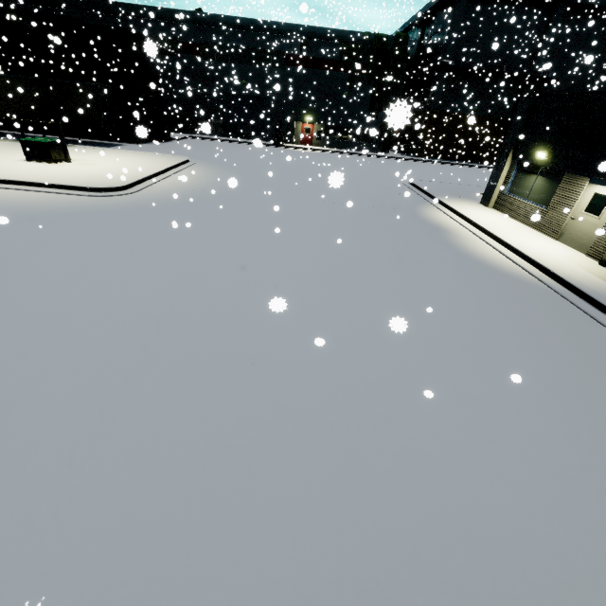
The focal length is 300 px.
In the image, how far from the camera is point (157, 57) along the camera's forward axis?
32.4m

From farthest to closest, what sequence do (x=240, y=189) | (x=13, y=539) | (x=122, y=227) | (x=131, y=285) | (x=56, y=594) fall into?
(x=240, y=189), (x=122, y=227), (x=131, y=285), (x=13, y=539), (x=56, y=594)

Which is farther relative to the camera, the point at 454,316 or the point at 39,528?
the point at 454,316

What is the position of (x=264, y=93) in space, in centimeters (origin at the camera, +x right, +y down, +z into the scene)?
(-431, -2358, 3406)

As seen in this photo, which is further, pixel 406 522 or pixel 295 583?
pixel 406 522

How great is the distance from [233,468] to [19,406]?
3031 millimetres

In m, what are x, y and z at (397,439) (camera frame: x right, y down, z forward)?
(1.28, 1.85, 4.10)

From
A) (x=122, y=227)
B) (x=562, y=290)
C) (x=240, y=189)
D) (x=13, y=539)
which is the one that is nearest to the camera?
(x=13, y=539)

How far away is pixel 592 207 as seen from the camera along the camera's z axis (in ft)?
35.3

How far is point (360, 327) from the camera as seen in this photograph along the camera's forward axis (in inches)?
246

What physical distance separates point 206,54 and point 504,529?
42.9m

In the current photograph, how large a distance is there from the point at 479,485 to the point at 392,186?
20.0 m

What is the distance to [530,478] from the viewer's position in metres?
3.81

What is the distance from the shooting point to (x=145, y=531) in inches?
117

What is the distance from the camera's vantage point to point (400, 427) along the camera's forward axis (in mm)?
4270

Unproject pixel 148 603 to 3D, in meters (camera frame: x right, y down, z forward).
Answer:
(-1.31, 2.54, 2.56)

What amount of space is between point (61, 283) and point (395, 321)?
24.2ft

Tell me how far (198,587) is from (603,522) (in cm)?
441

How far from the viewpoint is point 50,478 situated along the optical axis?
130 inches

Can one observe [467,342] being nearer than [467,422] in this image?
No

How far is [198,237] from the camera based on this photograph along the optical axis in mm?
9594

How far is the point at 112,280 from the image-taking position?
22.7ft

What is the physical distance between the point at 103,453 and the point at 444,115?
145 ft
